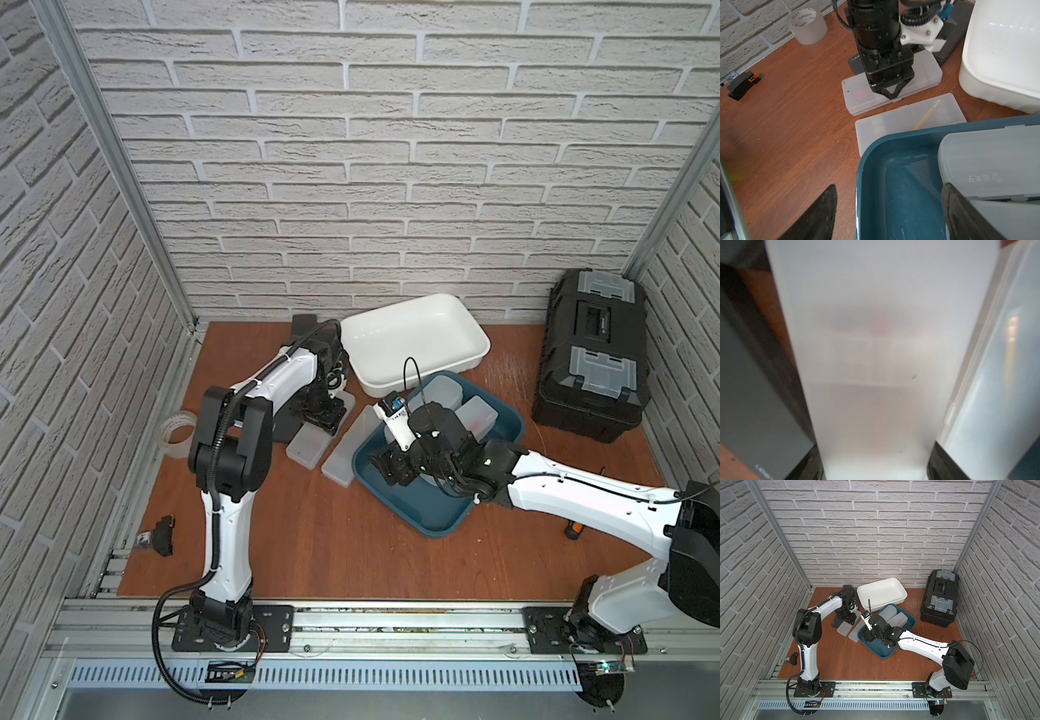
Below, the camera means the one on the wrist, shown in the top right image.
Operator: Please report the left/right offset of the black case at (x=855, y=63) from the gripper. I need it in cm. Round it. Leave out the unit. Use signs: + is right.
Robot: -9
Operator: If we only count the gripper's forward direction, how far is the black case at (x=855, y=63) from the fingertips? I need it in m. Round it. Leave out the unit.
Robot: 0.29
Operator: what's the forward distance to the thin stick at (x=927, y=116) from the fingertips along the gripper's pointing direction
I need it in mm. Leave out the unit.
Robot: 177
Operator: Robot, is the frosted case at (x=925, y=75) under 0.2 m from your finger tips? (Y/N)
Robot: N.
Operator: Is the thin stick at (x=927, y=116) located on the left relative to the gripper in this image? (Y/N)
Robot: N.
